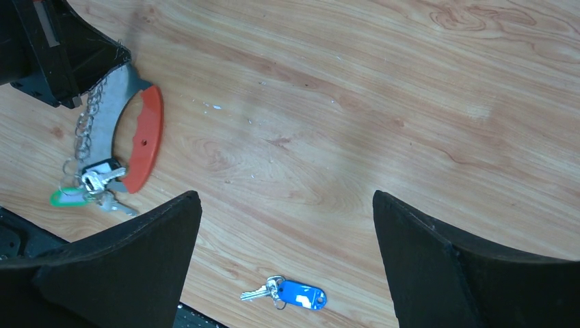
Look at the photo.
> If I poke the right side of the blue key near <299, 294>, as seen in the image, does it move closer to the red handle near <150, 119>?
yes
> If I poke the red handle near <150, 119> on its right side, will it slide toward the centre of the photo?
no
